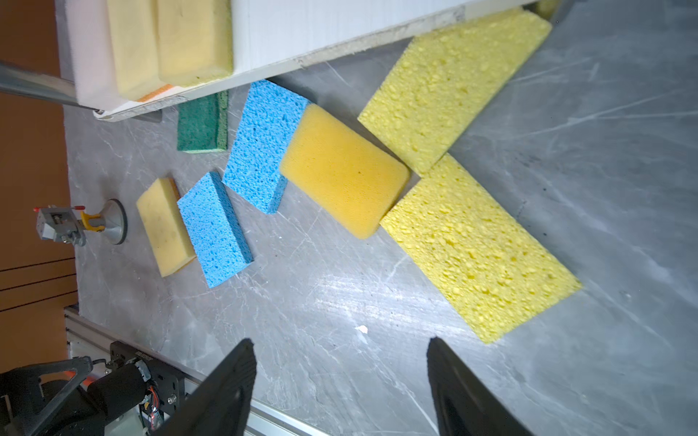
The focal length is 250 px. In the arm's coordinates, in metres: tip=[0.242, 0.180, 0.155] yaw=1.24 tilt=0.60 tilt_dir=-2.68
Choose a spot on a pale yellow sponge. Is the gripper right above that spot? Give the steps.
Pale yellow sponge: pixel (490, 268)
Where the gripper would land: (407, 260)
Offset right in the image ≈ 0.064 m
Offset up in the image ≈ 0.004 m
Image right, in the arm's axes = (cos(yaw), sin(yaw)) = (cos(1.24), sin(1.24)) = (0.325, 0.946)
Image up, in the arm's axes = (-sin(yaw), cos(yaw)) = (-0.946, 0.325)
Move = offset right · image right + offset up · image up = 0.064 · (0.325, 0.946) + 0.004 · (-0.946, 0.325) = (0.017, 0.062) m
Goal = tip + move = (0.242, 0.180) + (0.017, 0.062) = (0.259, 0.242) m
Distance to move = √(0.017² + 0.062²) = 0.064 m
Lined up (within 0.02 m)? 0.064 ≥ 0.02, so no
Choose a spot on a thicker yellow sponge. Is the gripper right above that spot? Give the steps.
Thicker yellow sponge: pixel (347, 174)
Where the gripper would land: (407, 260)
Offset right in the image ≈ -0.046 m
Offset up in the image ≈ 0.072 m
Image right, in the arm's axes = (cos(yaw), sin(yaw)) = (cos(1.24), sin(1.24)) = (0.325, 0.946)
Image up, in the arm's axes = (-sin(yaw), cos(yaw)) = (-0.946, 0.325)
Move = offset right · image right + offset up · image up = -0.046 · (0.325, 0.946) + 0.072 · (-0.946, 0.325) = (-0.083, -0.020) m
Goal = tip + move = (0.242, 0.180) + (-0.083, -0.020) = (0.159, 0.160) m
Distance to move = √((-0.083)² + (-0.020)²) = 0.085 m
Lined up (within 0.02 m)? 0.085 ≥ 0.02, so no
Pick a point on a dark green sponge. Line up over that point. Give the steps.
Dark green sponge: pixel (202, 128)
Where the gripper would land: (407, 260)
Offset right in the image ≈ -0.237 m
Offset up in the image ≈ 0.132 m
Image right, in the arm's axes = (cos(yaw), sin(yaw)) = (cos(1.24), sin(1.24)) = (0.325, 0.946)
Image up, in the arm's axes = (-sin(yaw), cos(yaw)) = (-0.946, 0.325)
Move = offset right · image right + offset up · image up = -0.237 · (0.325, 0.946) + 0.132 · (-0.946, 0.325) = (-0.202, -0.181) m
Goal = tip + move = (0.242, 0.180) + (-0.202, -0.181) = (0.040, -0.001) m
Distance to move = √((-0.202)² + (-0.181)²) = 0.271 m
Lined up before the move (within 0.02 m)? 0.271 ≥ 0.02, so no
